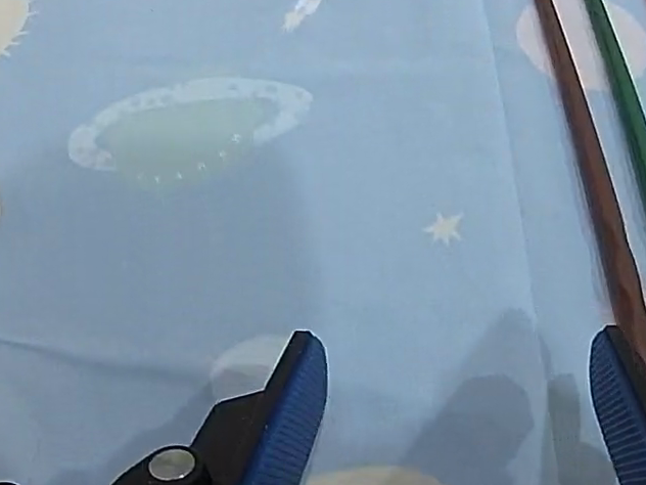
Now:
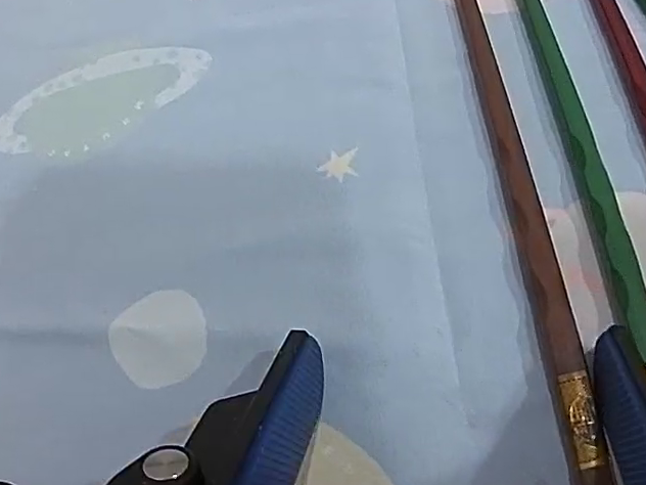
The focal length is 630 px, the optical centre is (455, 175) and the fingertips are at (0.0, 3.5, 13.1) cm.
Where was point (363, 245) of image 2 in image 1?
[469, 311]
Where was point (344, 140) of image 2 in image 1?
[449, 205]
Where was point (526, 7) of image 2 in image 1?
[618, 86]
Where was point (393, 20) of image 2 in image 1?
[493, 86]
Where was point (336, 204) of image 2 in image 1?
[442, 267]
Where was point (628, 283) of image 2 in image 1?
out of view
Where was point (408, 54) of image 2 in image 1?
[509, 124]
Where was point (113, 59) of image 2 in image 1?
[207, 84]
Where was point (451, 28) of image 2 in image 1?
[552, 101]
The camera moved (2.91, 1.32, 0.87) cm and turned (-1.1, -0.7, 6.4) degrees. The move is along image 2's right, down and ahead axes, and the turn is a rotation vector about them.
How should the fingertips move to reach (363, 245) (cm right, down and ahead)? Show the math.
In image 1: (469, 311)
Lens distortion: small
Without the rotation = (469, 311) rotated by (1.1, 0.7, -6.4) degrees = (491, 296)
Parallax in x = 491 − 363 = 128 px
Pixels from centre = 491 − 455 = 36 px
Depth = (focal length × move right − pixels from centre × move ahead) / parallax = (630 × 2.91 − 36 × 0.87) / 128 = (1833.3 − 31.32) / 128 = 1801.98 / 128 = 14.1 cm
Right of the camera = (x − centre x) × depth / focal length = (363 − 455) × 14.1 / 630 = -2.1 cm
Down from the camera = (y − centre y) × depth / focal length = (245 − 175) × 14.1 / 630 = 1.6 cm
From the fingertips = (right, down, depth) − fingertips = (-2.1, 1.6, 14.1) − (0.0, 3.5, 13.1) = (-2.1, -1.9, 1.0) cm
Between the fingers? no
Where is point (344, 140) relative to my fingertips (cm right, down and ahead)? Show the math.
In image 1: (449, 205)
Lens distortion: small
Without the rotation = (449, 205) rotated by (1.1, 0.7, -6.4) degrees = (459, 193)
Parallax in x = 459 − 344 = 115 px
Pixels from centre = 459 − 455 = 4 px
Depth = (focal length × move right − pixels from centre × move ahead) / parallax = (630 × 2.91 − 4 × 0.87) / 115 = (1833.3 − 3.48) / 115 = 1829.82 / 115 = 15.9 cm
Right of the camera = (x − centre x) × depth / focal length = (344 − 455) × 15.9 / 630 = -2.8 cm
Down from the camera = (y − centre y) × depth / focal length = (140 − 175) × 15.9 / 630 = -0.9 cm
From the fingertips = (right, down, depth) − fingertips = (-2.8, -0.9, 15.9) − (0.0, 3.5, 13.1) = (-2.8, -4.4, 2.8) cm
Between the fingers? no
